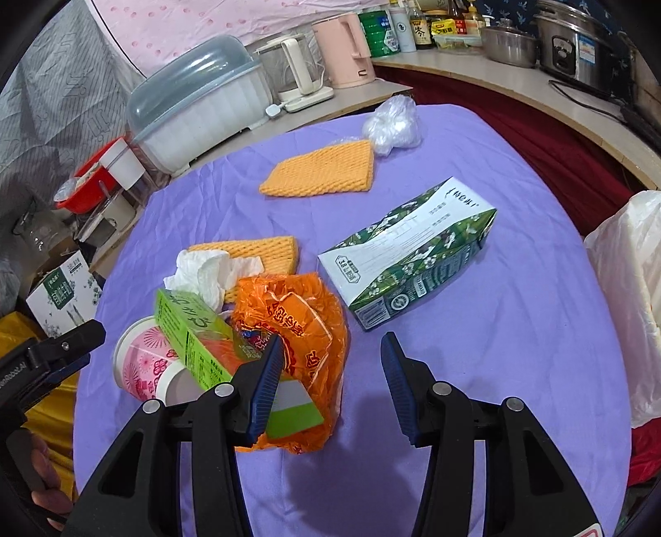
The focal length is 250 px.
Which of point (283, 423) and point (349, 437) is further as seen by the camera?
point (349, 437)

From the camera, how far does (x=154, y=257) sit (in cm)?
30.9

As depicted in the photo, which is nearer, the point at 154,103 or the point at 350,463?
the point at 350,463

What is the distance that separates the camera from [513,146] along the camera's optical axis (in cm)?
42.2

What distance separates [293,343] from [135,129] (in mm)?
721

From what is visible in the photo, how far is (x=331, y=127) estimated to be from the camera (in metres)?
0.374

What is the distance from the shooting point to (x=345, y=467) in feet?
0.412

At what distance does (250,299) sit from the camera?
0.578ft

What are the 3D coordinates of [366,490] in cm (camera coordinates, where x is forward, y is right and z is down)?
(11.3, 2.0, 12.8)

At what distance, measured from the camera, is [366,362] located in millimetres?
161

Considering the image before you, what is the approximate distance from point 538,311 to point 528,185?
0.501ft

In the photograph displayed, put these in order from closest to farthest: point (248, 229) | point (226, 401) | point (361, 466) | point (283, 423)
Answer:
point (226, 401) → point (283, 423) → point (361, 466) → point (248, 229)

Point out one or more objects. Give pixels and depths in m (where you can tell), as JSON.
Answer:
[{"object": "pink paper cup", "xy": [141, 364], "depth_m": 0.143}, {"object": "orange wrapper", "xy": [298, 331], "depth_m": 0.150}, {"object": "milk carton", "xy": [413, 256], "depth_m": 0.147}, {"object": "clear plastic wad", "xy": [393, 120]}, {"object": "green box", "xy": [190, 331], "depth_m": 0.135}]

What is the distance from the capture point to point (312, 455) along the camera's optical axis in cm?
13.4

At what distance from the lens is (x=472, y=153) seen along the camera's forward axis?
0.252 meters

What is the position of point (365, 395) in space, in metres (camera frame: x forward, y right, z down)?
(0.150, 0.021, 0.074)

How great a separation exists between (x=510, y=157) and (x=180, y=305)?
1.247ft

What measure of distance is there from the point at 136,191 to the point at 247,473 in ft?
2.225
